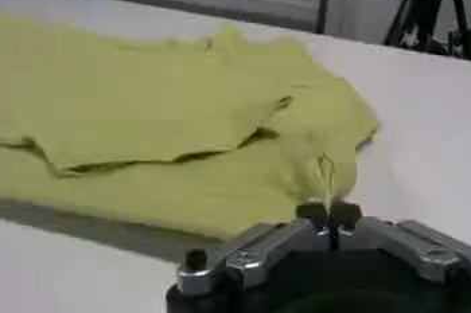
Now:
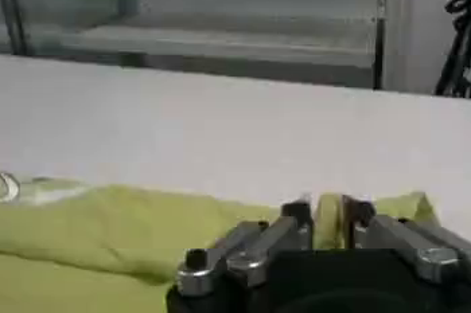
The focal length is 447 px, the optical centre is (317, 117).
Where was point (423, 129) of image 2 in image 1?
[345, 68]
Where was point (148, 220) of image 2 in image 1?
[75, 115]
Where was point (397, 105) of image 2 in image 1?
[326, 47]
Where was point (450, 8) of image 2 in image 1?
out of view
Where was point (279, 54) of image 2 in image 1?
[226, 1]
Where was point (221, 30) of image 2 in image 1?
out of view
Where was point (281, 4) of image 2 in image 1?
out of view
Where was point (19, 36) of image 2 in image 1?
out of view
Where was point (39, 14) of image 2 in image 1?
out of view
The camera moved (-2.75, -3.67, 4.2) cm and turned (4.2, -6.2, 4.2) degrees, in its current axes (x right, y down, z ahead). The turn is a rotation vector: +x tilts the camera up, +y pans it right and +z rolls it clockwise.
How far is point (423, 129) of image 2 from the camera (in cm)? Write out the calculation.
Same point in image 1: (345, 68)
Lens distortion: small
Without the rotation = (345, 68) rotated by (-4.2, 6.2, -4.2) degrees = (391, 97)
Shift in x = 391 - 423 = -32 px
Pixels from centre = 391 - 317 = 74 px
Depth = (focal length * move right - pixels from centre * move ahead) / shift = (447 * (-2.75) - 74 * 4.2) / (-32) = (-1229.25 - 310.8) / (-32) = -1540.05 / (-32) = 48.1 cm
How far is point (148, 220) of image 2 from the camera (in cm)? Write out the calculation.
Same point in image 1: (75, 115)
Lens distortion: small
Without the rotation = (75, 115) rotated by (-4.2, 6.2, -4.2) degrees = (135, 162)
Shift in y = 162 - 220 = -58 px
Pixels from centre = 162 - 117 = 45 px
Depth = (focal length * move down - pixels from centre * move ahead) / shift = (447 * (-3.67) - 45 * 4.2) / (-58) = (-1640.49 - 189) / (-58) = -1829.49 / (-58) = 31.5 cm
